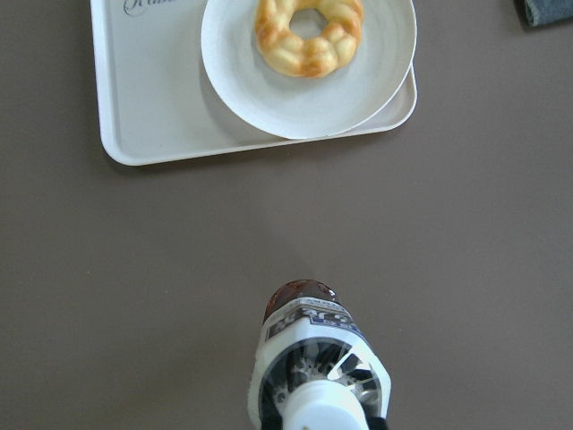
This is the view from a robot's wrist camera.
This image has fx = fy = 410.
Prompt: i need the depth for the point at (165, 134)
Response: Maybe 41 centimetres.

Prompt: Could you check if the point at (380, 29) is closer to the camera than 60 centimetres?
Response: yep

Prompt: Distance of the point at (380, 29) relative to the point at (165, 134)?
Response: The distance is about 24 centimetres.

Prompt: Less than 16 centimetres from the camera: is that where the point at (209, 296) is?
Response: nope

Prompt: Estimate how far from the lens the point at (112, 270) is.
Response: Close to 41 centimetres.

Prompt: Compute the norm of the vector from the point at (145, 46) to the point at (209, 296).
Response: My estimate is 26 centimetres.

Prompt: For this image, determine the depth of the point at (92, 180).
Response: Looks like 42 centimetres.

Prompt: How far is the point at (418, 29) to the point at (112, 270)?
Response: The distance is about 38 centimetres.

